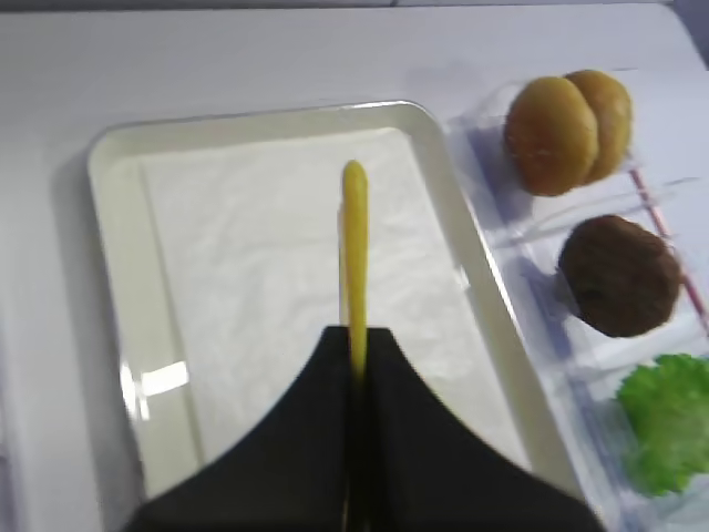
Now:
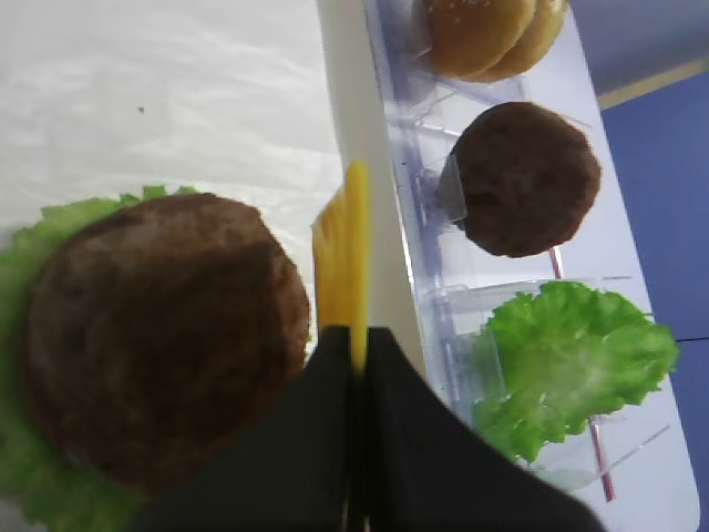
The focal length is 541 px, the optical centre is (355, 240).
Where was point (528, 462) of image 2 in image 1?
[678, 494]
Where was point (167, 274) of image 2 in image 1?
hidden
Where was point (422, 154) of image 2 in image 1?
[536, 258]
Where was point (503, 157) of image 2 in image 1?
[598, 263]
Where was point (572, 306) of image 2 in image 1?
[683, 373]
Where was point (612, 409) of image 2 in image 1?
out of view
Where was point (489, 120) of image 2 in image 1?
[581, 236]
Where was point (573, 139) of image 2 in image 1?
[649, 249]
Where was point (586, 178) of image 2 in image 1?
[667, 281]
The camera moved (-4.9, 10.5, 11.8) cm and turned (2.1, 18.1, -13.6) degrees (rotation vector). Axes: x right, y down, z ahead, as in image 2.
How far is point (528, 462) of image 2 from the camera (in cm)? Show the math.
In image 1: (678, 494)
Lens distortion: small
Without the rotation = (678, 494) rotated by (-2.1, -18.1, 13.6) degrees = (421, 534)
Shift in x = 421 - 528 = -107 px
Pixels from centre = 421 - 355 = 66 px
Depth = (focal length × move right - pixels from centre × move ahead) / shift = (541 × (-4.9) - 66 × 11.8) / (-107) = (-2650.9 - 778.8) / (-107) = -3429.7 / (-107) = 32.1 cm
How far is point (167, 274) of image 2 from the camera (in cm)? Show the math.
In image 1: hidden, so can't triangulate
Depth by eye ≈ 16.3 cm
